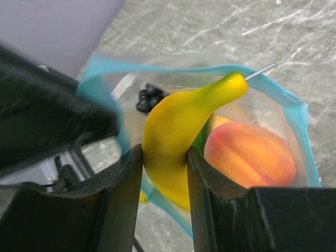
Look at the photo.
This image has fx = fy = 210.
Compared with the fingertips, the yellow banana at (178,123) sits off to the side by 9mm right.
